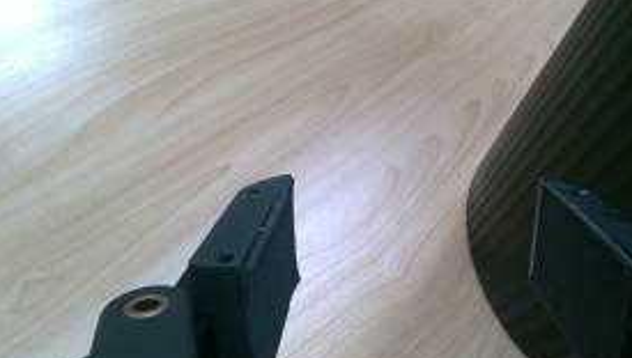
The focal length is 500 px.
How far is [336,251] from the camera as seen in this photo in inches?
10.04

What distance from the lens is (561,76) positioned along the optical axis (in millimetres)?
206

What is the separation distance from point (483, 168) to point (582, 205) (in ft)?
0.658

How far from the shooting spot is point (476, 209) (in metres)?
0.268

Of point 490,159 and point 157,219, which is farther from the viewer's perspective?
point 490,159

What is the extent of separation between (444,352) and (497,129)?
0.160 metres

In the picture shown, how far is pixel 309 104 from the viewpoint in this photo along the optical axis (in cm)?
30.6

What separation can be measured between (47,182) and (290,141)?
0.396 feet

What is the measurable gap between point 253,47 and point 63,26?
0.351 feet

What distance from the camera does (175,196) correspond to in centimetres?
25.6

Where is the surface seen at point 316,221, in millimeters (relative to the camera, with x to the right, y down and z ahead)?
(1, 22, 262)

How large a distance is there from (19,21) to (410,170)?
9.29 inches

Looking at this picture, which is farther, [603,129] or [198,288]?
[603,129]

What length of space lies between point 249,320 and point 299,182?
200 mm

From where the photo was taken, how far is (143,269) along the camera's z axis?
23.3cm

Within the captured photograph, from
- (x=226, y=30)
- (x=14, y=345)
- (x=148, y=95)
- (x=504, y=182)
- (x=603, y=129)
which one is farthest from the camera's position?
(x=226, y=30)

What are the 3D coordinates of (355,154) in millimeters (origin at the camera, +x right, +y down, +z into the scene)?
(23, -14, 291)

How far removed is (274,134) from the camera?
0.948 ft

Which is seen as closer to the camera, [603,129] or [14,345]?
[603,129]

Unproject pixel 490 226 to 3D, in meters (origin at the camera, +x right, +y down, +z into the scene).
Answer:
(0.091, 0.025, 0.252)

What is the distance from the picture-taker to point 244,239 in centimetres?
8.0

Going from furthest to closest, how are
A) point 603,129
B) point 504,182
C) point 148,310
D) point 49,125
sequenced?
point 49,125
point 504,182
point 603,129
point 148,310

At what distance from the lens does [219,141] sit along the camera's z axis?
27.9 centimetres
